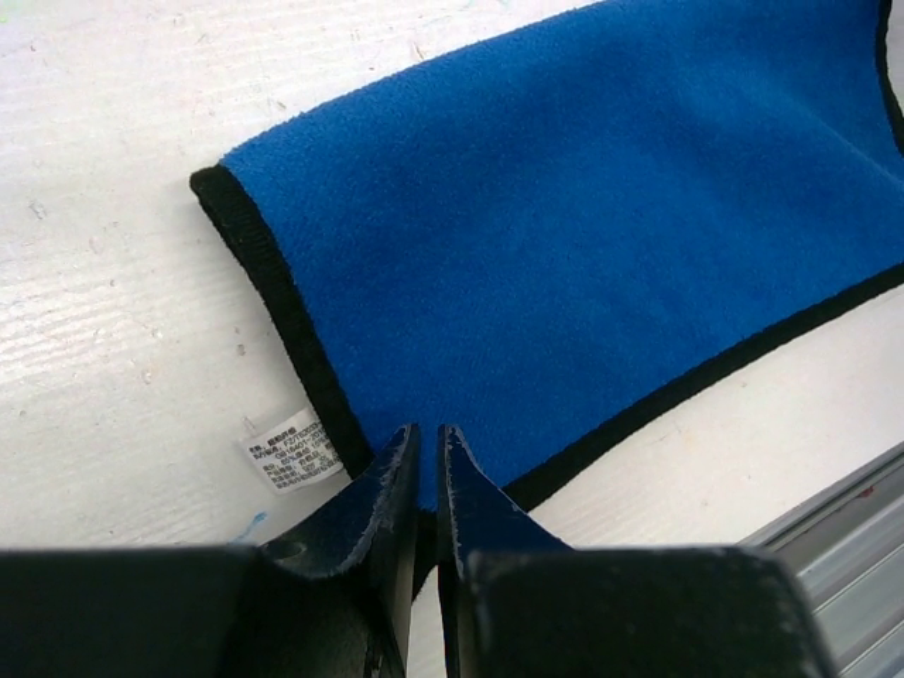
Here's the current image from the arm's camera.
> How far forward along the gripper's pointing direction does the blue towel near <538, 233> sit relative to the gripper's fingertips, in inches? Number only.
2.8
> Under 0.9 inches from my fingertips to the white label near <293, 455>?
No.
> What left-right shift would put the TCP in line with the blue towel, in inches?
right: 1.4
